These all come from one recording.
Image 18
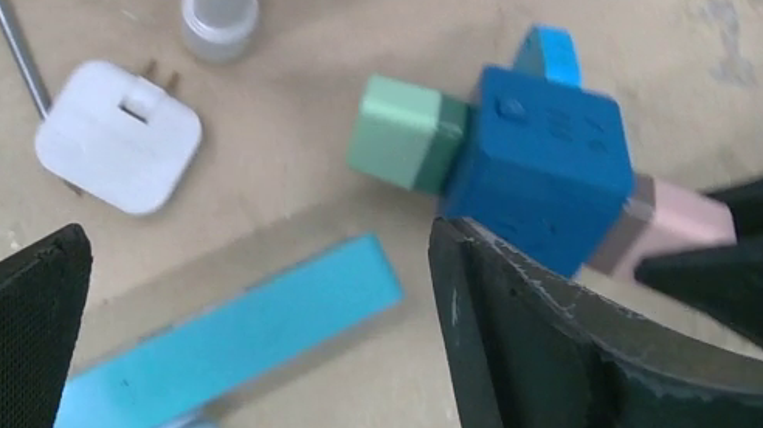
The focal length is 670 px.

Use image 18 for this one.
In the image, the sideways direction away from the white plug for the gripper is right.
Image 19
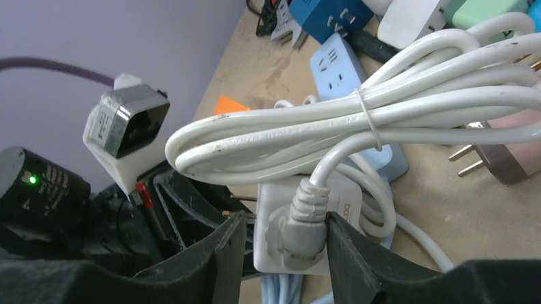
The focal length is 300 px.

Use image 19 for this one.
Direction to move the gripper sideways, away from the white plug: left.
